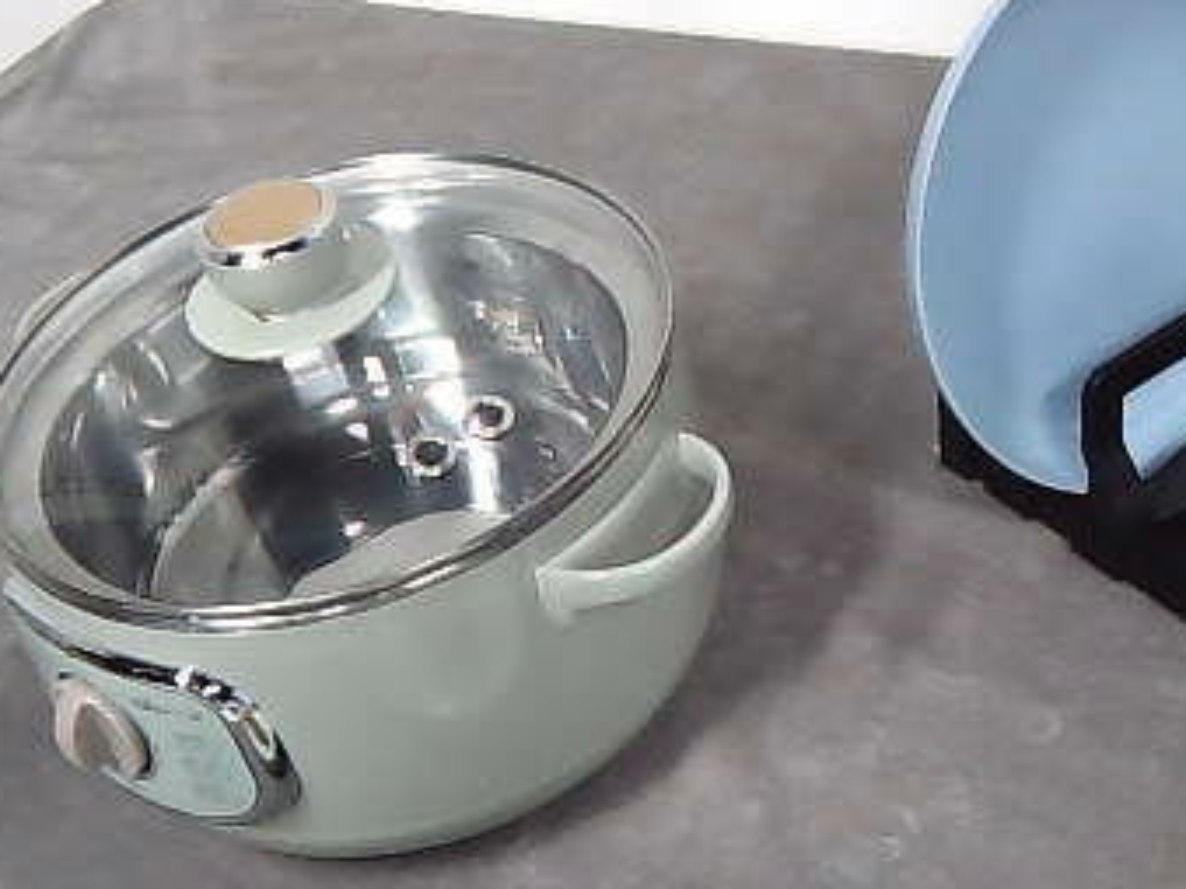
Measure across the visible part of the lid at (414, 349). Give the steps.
Actual span ~ 23.4 cm
Edge pixels: (3, 535), (651, 243)
Span in the image = sqrt((651 - 3)**2 + (535 - 243)**2) = 711 px
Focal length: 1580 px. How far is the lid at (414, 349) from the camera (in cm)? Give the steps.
Depth = focal length * actual span / span in the image = 1580 * 23.4 / 711 = 52.0 cm
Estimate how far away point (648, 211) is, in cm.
80.2
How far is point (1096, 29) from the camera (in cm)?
54.3
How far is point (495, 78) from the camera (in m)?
0.931
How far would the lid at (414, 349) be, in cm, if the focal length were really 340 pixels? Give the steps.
Depth = focal length * actual span / span in the image = 340 * 23.4 / 711 = 11.2 cm
